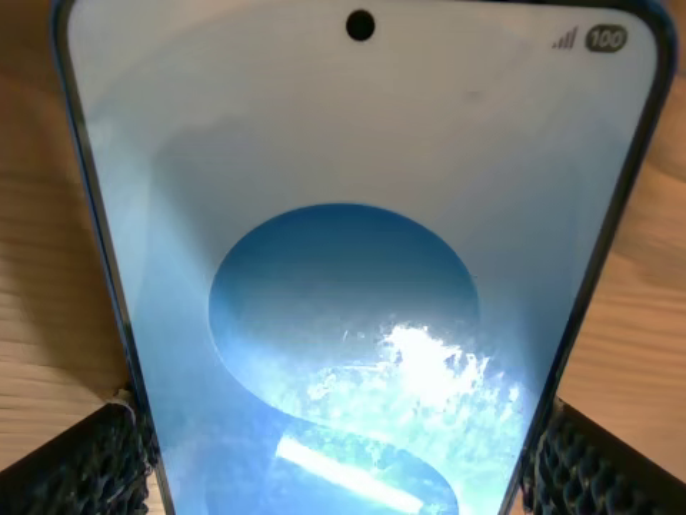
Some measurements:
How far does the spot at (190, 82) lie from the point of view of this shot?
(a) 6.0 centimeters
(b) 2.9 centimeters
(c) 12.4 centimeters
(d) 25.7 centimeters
(a)
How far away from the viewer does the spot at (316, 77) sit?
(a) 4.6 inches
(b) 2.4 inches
(b)
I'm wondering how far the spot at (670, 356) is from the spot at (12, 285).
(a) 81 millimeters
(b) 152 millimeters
(b)
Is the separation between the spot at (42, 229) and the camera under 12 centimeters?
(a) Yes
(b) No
(a)
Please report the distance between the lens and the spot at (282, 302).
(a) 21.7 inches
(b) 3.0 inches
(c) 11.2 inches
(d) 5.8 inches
(b)
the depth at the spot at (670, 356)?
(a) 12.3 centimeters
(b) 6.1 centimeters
(a)
